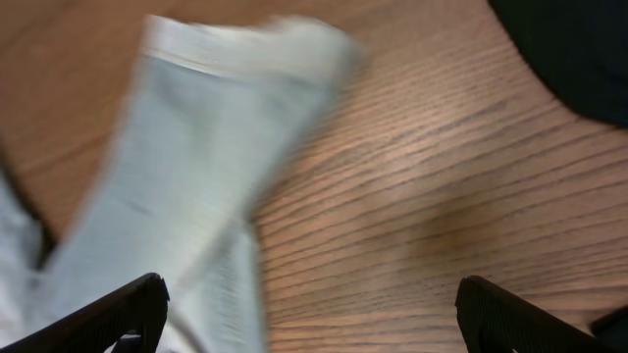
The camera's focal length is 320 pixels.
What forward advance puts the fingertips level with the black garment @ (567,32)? Around 13.3 cm forward.
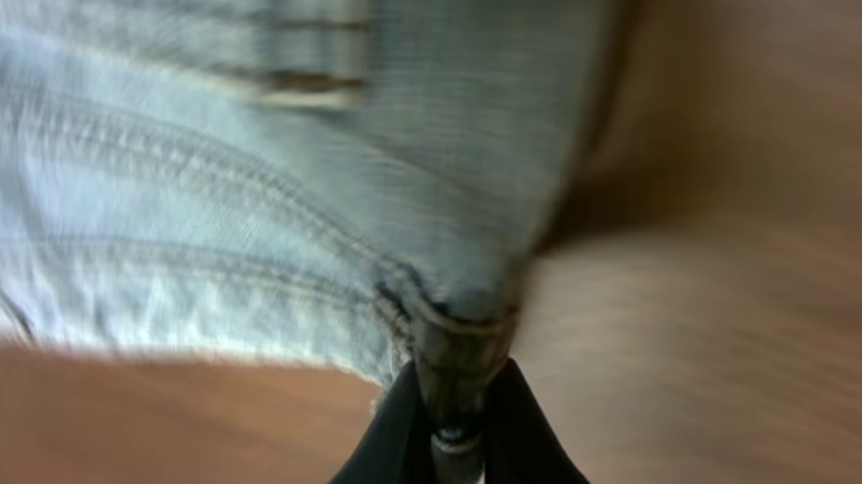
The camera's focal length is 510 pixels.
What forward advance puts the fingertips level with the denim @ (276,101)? Around 5.2 cm forward.
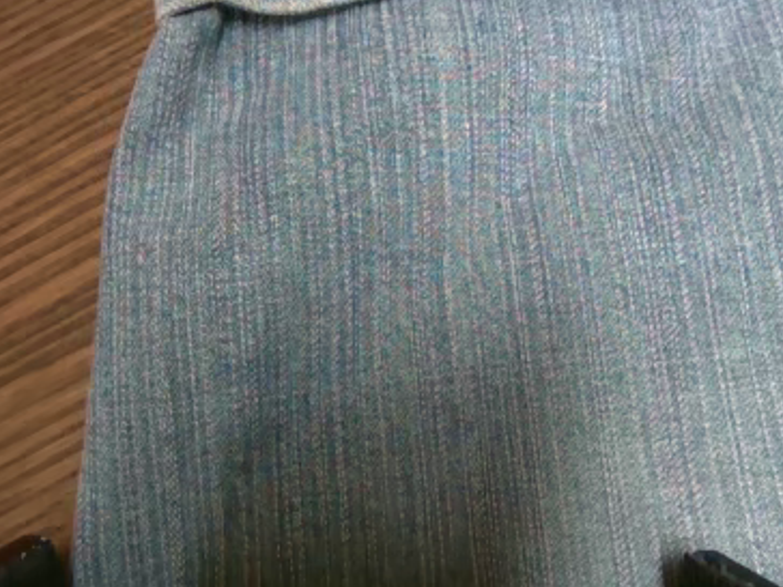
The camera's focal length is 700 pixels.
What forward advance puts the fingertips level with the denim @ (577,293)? Around 3.3 cm forward.
